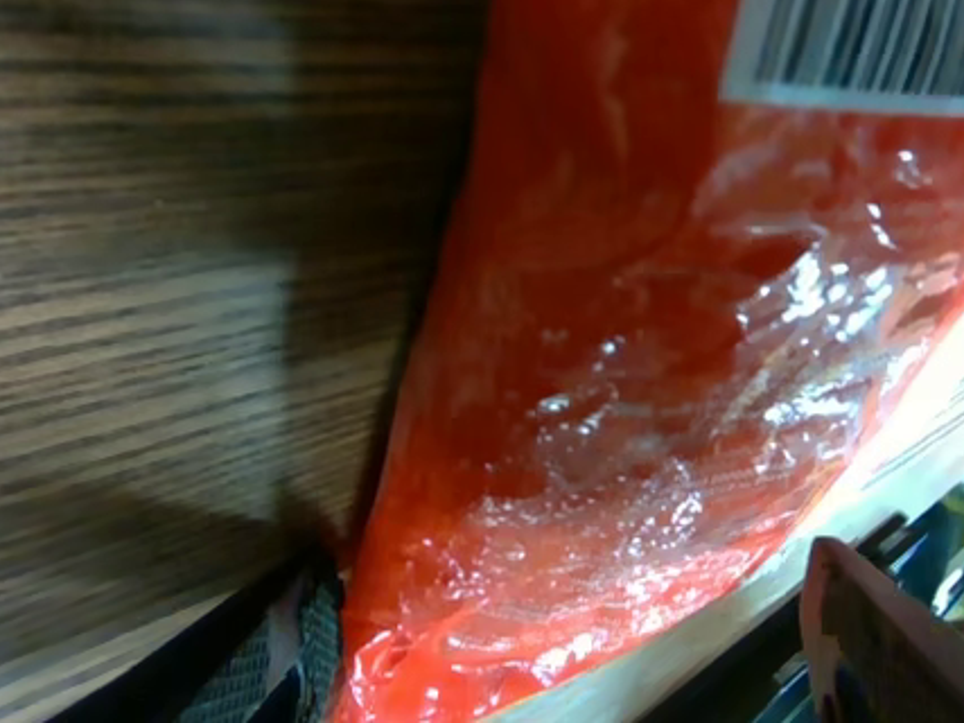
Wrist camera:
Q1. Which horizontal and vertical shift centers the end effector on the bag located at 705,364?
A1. The move is 1.6 cm to the right and 3.2 cm up.

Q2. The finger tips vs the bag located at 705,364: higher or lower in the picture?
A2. In the picture, the finger tips appear lower than the bag located at 705,364.

